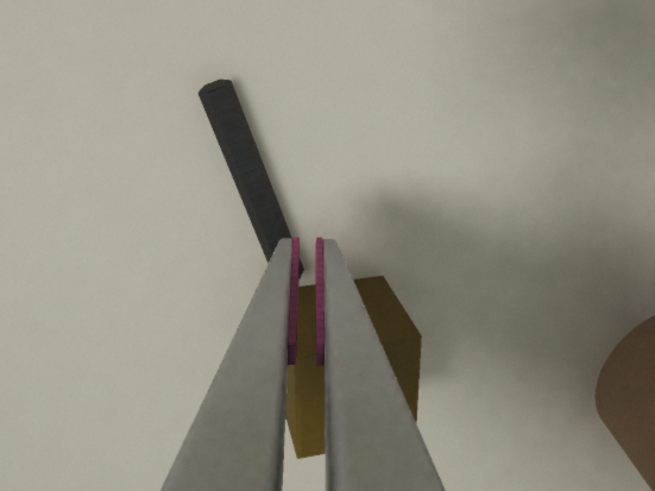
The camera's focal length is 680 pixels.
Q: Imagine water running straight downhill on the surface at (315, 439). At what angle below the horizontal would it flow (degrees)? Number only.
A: 0
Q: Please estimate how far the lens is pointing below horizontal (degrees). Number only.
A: 59
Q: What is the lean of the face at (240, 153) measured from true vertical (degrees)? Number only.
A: 90
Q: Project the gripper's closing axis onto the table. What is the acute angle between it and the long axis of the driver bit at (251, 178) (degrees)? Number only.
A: 71
